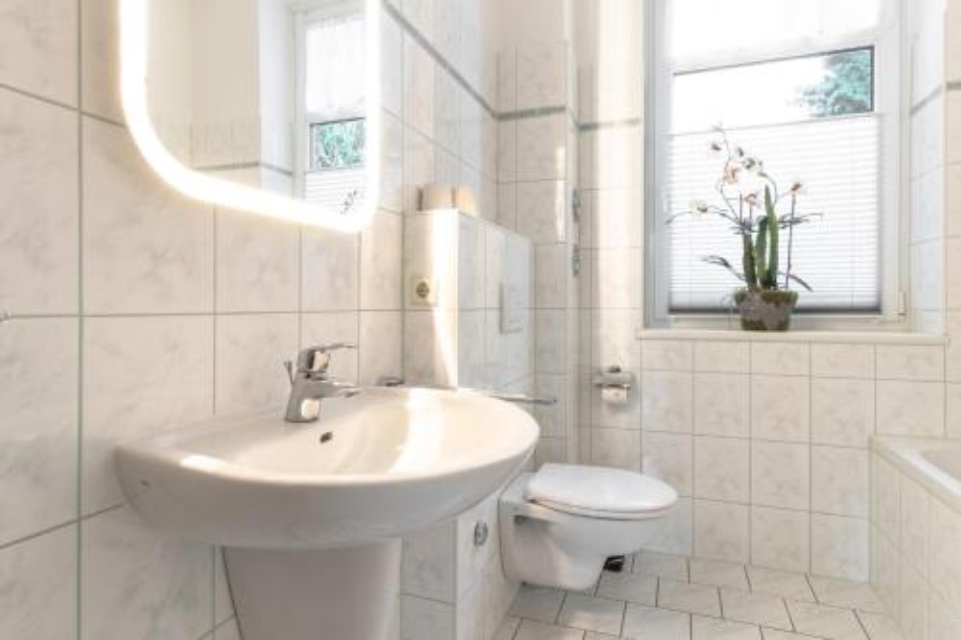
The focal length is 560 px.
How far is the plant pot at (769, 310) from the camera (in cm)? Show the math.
Opposite edges: (733, 299), (797, 301)
Actual size ≈ 22.9 cm
Size in the image = √((797 − 733)² + (301 − 299)²) = 64 px
Distance = focal length × actual size ÷ size in the image = 560 × 22.9 ÷ 64 = 200.4 cm
